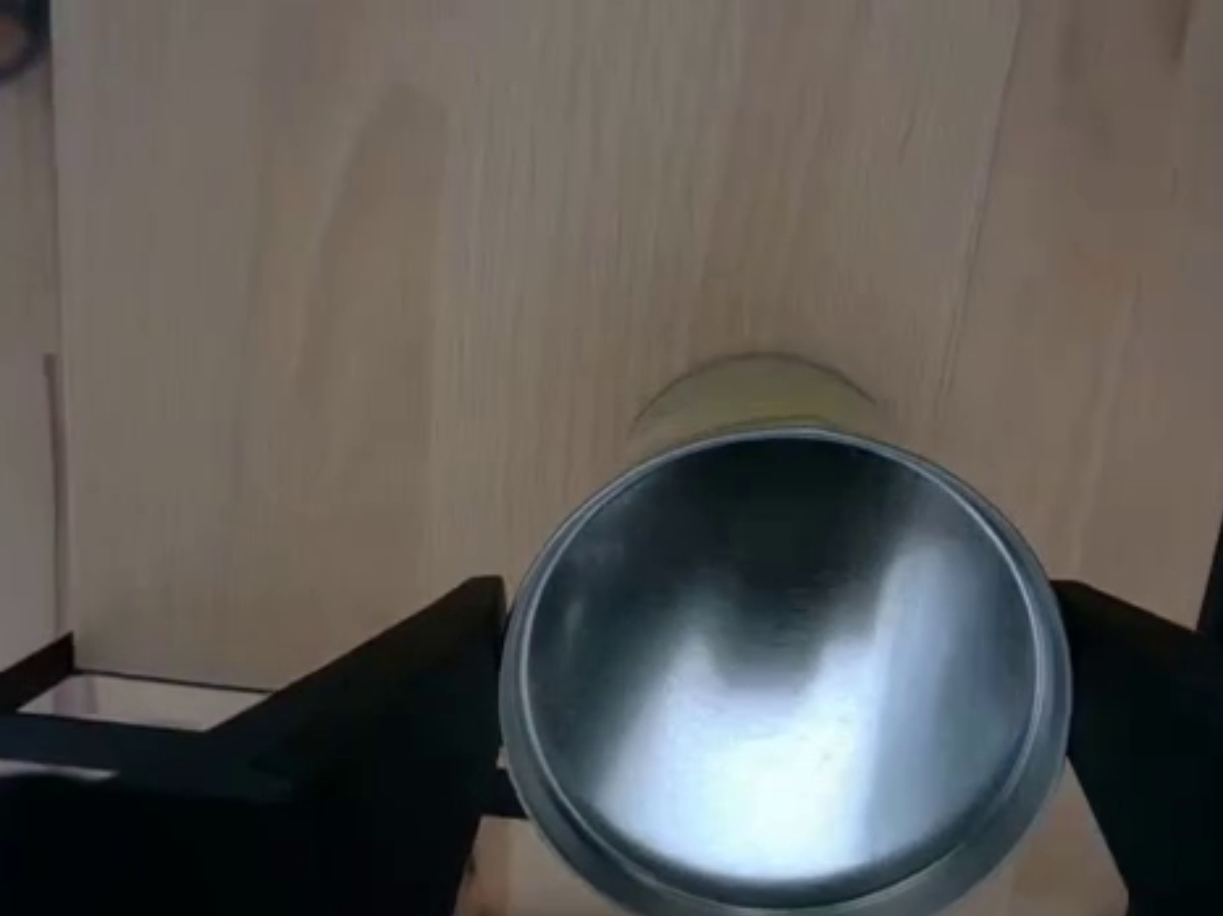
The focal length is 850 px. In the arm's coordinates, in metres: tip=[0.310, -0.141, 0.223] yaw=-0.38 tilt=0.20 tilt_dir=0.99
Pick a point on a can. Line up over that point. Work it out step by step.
Can: at (783, 688)
Spot straight below the gripper: (792, 628)
Offset right in the picture ≈ -0.001 m
Offset up in the picture ≈ -0.007 m
Picture right, in the arm's axes = (cos(yaw), sin(yaw)) = (cos(-0.38), sin(-0.38)) = (0.929, -0.371)
Picture up, in the arm's axes = (-sin(yaw), cos(yaw)) = (0.371, 0.929)
Move = offset right * picture right + offset up * picture up = -0.001 * (0.929, -0.371) + (-0.007) * (0.371, 0.929) = (-0.004, -0.006) m
Target = tip + move = (0.310, -0.141) + (-0.004, -0.006) = (0.306, -0.147) m
Length of the move = sqrt((-0.004)^2 + (-0.006)^2) = 0.007 m
Lined up already (within 0.02 m)? 0.007 < 0.02, so yes
